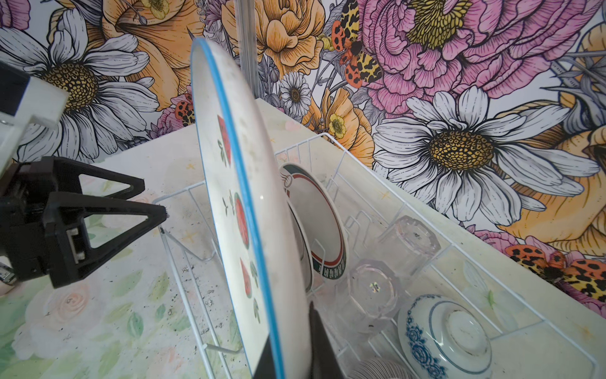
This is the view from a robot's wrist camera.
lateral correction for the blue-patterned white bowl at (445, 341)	right
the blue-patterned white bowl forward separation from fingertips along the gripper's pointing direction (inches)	3.7
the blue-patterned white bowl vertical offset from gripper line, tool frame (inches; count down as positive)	+6.7
